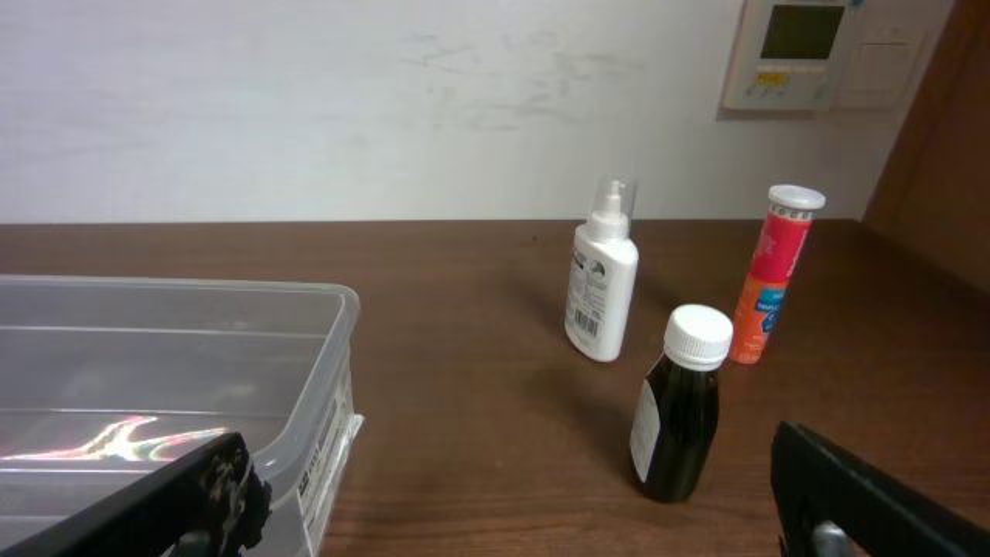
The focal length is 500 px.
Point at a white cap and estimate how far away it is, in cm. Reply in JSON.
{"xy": [699, 325], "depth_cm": 23.9}
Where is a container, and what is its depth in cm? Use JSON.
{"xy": [152, 364], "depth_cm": 30.9}
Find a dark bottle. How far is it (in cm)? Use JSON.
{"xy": [675, 424], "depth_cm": 25.6}
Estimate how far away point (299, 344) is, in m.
0.299
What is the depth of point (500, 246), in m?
0.563
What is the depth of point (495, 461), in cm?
30.4
